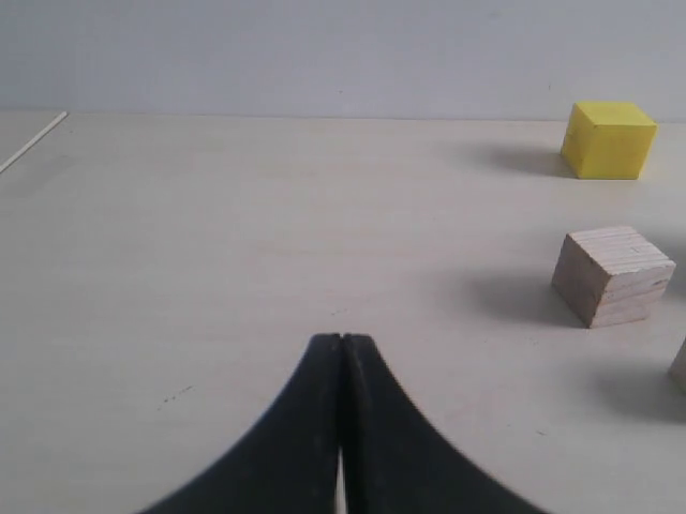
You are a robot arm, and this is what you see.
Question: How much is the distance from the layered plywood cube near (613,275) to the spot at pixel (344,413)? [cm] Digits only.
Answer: 29.6

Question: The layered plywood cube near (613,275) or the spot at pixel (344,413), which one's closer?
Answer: spot at pixel (344,413)

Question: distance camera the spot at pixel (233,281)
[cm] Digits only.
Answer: 40.9

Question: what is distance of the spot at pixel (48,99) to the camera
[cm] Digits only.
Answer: 66.5

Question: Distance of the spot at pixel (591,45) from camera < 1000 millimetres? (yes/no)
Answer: Yes.

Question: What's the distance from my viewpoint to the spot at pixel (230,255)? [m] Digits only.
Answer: 0.435

